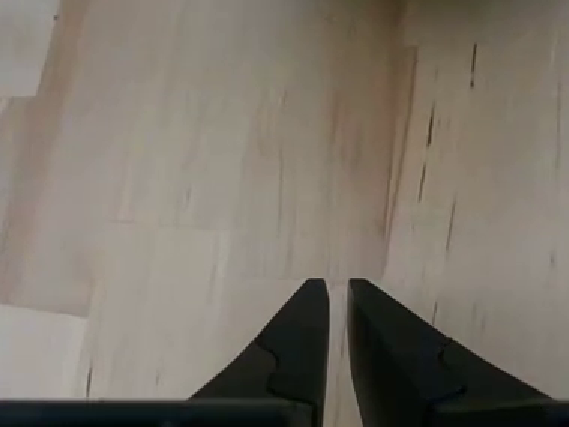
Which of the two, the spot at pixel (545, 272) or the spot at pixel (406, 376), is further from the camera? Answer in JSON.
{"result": "spot at pixel (545, 272)"}
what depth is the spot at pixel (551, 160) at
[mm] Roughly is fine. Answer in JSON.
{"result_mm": 125}
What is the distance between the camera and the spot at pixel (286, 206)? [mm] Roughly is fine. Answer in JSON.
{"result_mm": 146}
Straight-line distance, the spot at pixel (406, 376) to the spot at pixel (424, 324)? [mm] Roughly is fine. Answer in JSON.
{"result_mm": 13}
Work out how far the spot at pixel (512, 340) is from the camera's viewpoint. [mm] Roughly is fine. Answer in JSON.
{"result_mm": 118}
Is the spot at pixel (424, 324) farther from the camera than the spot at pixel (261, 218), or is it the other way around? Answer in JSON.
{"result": "spot at pixel (261, 218)"}
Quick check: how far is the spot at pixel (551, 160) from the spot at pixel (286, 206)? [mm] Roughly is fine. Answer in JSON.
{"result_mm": 73}
